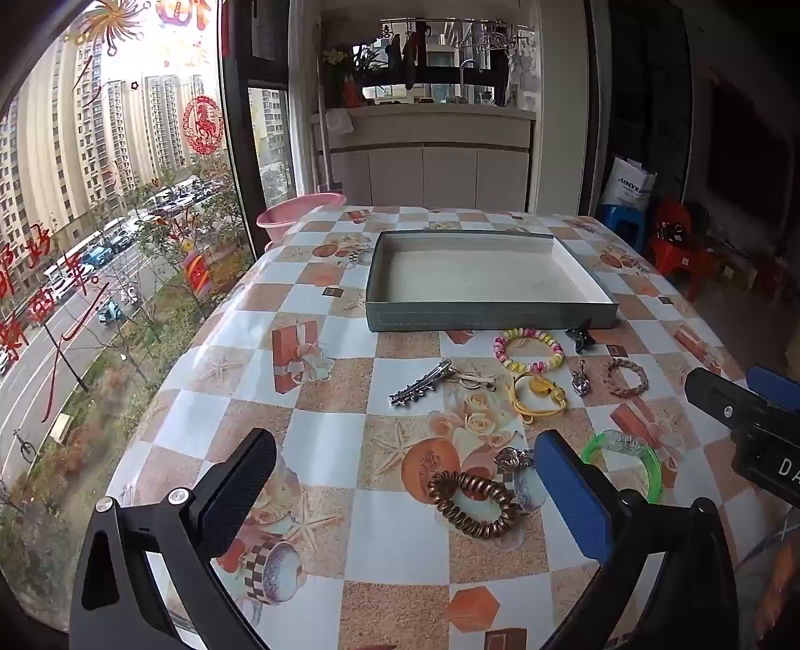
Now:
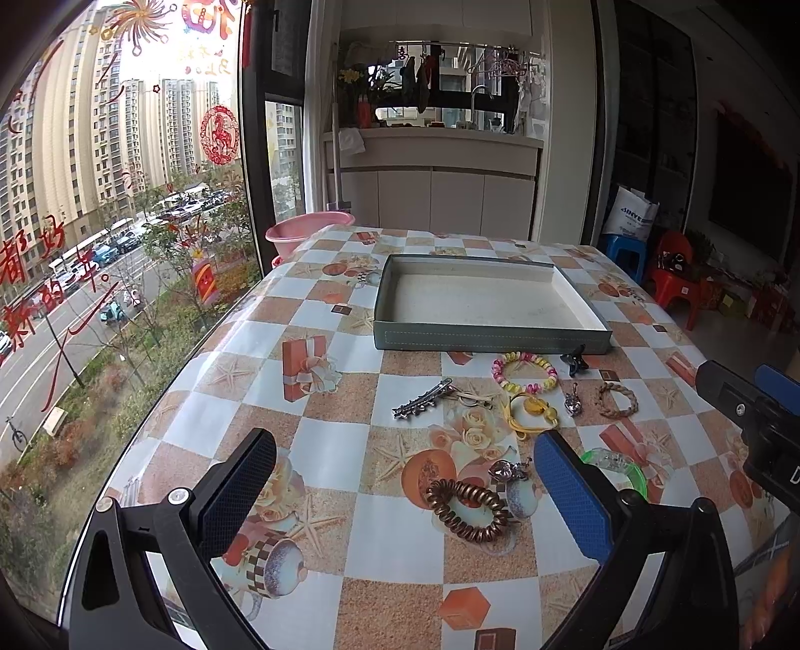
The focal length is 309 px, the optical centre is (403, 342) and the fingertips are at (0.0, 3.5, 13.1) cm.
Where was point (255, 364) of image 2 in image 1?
[244, 355]
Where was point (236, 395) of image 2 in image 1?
[226, 390]
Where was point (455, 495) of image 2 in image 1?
[459, 488]
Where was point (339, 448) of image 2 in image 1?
[334, 441]
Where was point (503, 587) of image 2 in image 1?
[513, 585]
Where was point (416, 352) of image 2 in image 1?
[413, 332]
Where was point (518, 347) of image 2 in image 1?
[520, 323]
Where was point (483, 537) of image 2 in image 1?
[491, 532]
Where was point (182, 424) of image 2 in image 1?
[173, 425]
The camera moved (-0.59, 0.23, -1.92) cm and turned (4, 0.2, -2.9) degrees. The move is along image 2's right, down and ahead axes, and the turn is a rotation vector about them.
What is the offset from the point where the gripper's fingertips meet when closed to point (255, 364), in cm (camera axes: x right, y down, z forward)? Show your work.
Match in image 1: (244, 355)
Lens distortion: too large to triangulate
Depth ≈ 30.7 cm
Right of the camera ≈ -16.0 cm
Down from the camera ≈ 2.4 cm
From the fingertips = (right, down, depth) - fingertips = (-16.0, 2.4, 30.7) - (0.0, 3.5, 13.1) = (-16.0, -1.1, 17.6) cm
If I closed now, would that point be between the fingertips? no
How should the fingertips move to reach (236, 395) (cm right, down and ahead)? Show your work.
Match in image 1: (226, 390)
Lens distortion: too large to triangulate
Depth ≈ 26.8 cm
Right of the camera ≈ -16.3 cm
Down from the camera ≈ 5.2 cm
From the fingertips = (right, down, depth) - fingertips = (-16.3, 5.2, 26.8) - (0.0, 3.5, 13.1) = (-16.3, 1.7, 13.7) cm
If I closed now, would that point be between the fingertips? no
